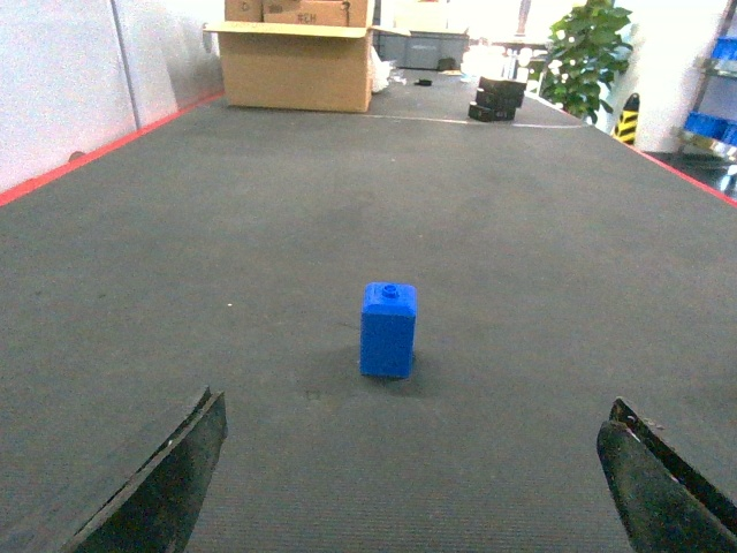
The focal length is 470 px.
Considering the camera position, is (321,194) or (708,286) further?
(321,194)

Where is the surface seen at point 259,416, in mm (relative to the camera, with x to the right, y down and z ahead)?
(-93, 101, 364)

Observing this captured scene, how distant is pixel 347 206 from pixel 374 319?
42.5cm

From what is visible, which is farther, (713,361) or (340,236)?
(340,236)

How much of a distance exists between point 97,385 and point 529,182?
2.694 feet

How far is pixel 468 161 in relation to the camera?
3.404 feet

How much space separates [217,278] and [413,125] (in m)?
0.995

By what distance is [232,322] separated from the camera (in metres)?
0.470

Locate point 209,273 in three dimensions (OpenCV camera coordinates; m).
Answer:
(-0.203, -0.018, 0.555)

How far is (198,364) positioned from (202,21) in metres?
1.550

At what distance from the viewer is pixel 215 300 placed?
0.504 m

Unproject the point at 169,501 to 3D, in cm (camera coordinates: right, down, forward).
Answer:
(-3.6, 3.7, 7.9)

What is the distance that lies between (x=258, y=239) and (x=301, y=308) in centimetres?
19.1

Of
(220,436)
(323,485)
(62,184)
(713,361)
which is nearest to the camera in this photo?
(220,436)

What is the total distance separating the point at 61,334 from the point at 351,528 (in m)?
0.340

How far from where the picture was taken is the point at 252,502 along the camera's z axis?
0.302 m

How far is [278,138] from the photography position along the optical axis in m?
1.145

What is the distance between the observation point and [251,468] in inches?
12.73

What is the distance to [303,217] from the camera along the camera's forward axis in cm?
71.8

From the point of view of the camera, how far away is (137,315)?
18.66 inches

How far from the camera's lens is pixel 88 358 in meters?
0.413

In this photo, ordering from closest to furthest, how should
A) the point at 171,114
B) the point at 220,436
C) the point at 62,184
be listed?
the point at 220,436 → the point at 62,184 → the point at 171,114
